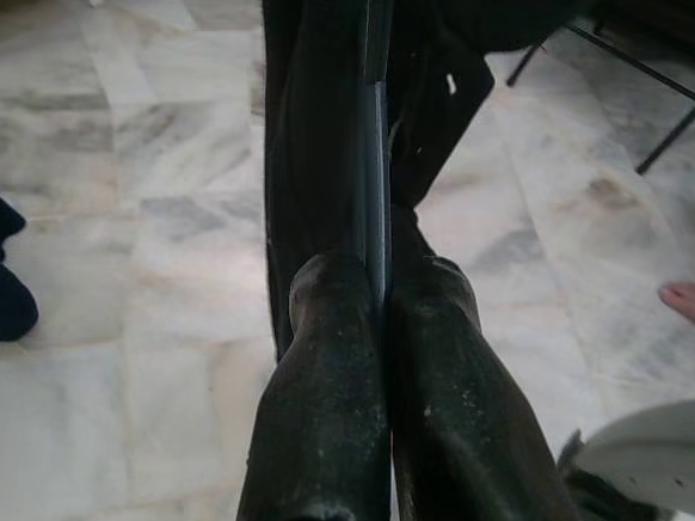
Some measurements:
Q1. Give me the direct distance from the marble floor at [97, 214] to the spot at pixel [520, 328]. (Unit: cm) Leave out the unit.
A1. 88

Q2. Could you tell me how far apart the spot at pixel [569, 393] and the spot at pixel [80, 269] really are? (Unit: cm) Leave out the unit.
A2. 94

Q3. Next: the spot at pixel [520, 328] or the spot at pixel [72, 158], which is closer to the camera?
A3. spot at pixel [520, 328]

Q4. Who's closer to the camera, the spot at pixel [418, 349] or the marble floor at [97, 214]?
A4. spot at pixel [418, 349]

